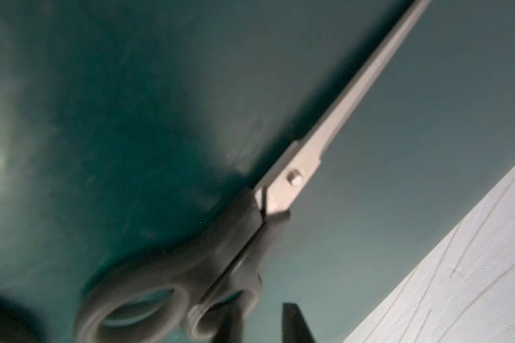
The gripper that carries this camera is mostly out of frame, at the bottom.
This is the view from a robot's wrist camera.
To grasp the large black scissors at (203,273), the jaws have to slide left.
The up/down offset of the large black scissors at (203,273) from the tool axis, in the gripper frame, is 0.027 meters up.
